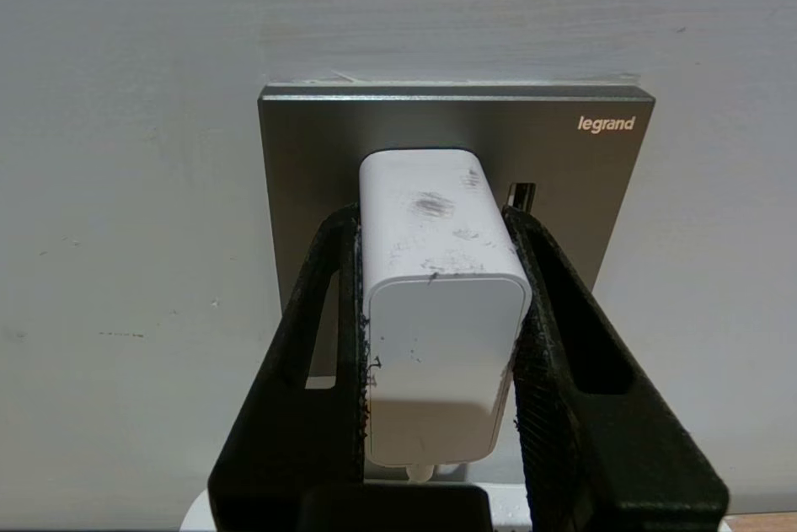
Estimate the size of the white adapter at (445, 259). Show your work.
True span: about 6.9 cm
Edge pixels: (443, 149), (450, 463)
Span in pixels = sqrt((450 - 443)^2 + (463 - 149)^2) = 314 px
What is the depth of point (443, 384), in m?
0.107
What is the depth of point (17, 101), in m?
0.118
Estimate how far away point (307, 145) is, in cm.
11.9
